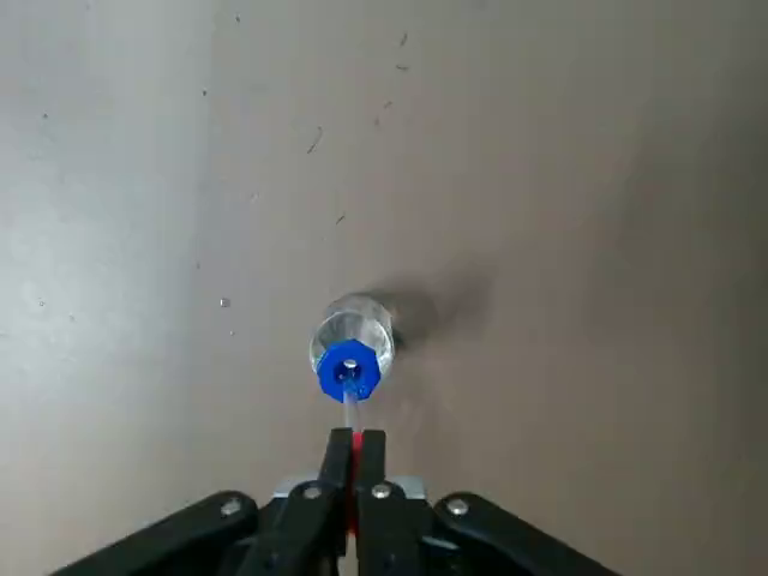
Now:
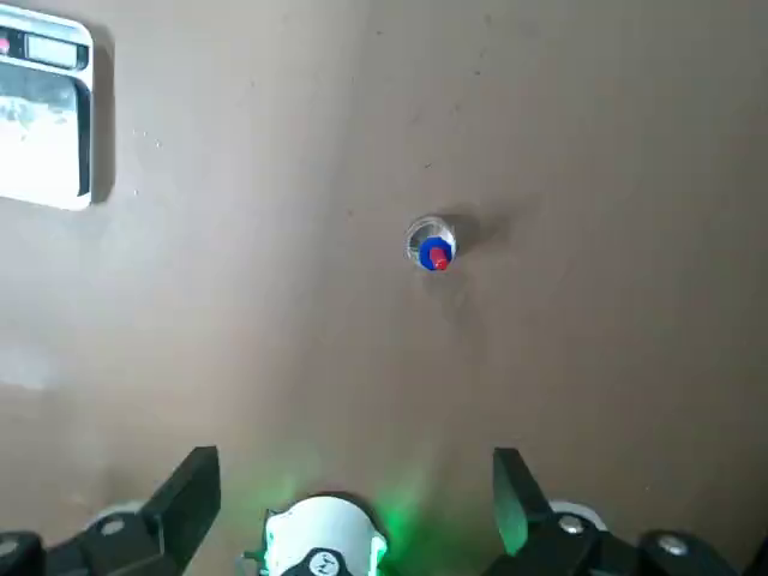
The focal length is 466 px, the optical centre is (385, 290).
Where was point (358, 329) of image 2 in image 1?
[261, 486]
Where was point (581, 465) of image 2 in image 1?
out of view
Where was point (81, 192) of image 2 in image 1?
out of view
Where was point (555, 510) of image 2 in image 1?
on the gripper
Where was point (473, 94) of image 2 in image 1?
[395, 102]
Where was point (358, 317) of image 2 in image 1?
[258, 467]
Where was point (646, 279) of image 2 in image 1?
[700, 358]
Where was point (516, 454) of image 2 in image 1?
on the gripper
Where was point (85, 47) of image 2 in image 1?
out of view
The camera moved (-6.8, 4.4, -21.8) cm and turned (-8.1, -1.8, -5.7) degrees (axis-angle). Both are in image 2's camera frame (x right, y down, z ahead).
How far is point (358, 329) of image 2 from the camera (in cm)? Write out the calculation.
Match in image 1: (261, 486)
Lens distortion: small
With the camera's turn undone = (261, 486) rotated by (8.1, 1.8, 5.7) degrees = (267, 400)
Disparity in x = 267 − 358 = -91 px
Pixels from centre = 267 − 385 = -118 px
Depth = (focal length × move right − pixels from centre × move ahead) / disparity = (466 × (-6.8) − (-118) × (-21.8)) / (-91) = (-3168.8 − 2572.4) / (-91) = -5741.2 / (-91) = 63.1 cm
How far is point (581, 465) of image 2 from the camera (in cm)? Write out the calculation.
Match in image 1: out of view, so can't triangulate
Depth by eye ≈ 69.1 cm
